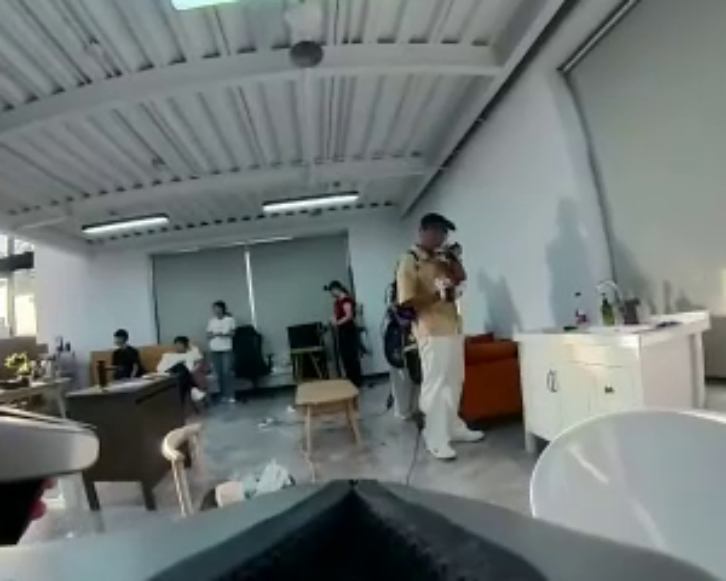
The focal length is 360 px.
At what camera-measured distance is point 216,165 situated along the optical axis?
3.798m

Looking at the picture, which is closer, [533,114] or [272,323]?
[533,114]

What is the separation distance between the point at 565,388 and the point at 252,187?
3.885 meters

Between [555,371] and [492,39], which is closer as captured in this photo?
[555,371]

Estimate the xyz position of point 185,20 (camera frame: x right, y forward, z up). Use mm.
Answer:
(-1075, 1801, 1658)

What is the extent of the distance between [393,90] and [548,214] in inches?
66.02

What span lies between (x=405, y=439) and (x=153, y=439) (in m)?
1.874

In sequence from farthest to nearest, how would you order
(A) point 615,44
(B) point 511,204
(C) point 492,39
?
(B) point 511,204 → (C) point 492,39 → (A) point 615,44

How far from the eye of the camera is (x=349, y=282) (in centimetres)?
478.5

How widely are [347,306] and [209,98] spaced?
9.258 feet

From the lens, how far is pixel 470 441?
2.572 m

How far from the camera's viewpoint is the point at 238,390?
4612 millimetres

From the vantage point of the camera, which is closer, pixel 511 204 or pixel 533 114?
pixel 533 114

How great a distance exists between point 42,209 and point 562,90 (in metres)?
5.575

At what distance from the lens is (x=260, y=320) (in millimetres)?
4612

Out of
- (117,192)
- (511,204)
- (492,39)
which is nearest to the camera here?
(492,39)

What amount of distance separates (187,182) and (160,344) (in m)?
2.192

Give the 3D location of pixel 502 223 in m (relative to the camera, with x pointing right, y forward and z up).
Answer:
(1.294, 3.256, 0.620)

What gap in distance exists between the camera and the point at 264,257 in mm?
4682

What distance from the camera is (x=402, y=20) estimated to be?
7.062 ft

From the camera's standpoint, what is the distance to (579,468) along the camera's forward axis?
0.634 meters

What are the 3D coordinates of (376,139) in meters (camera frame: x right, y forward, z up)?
(0.151, 3.845, 1.664)

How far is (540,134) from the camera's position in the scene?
97.81 inches
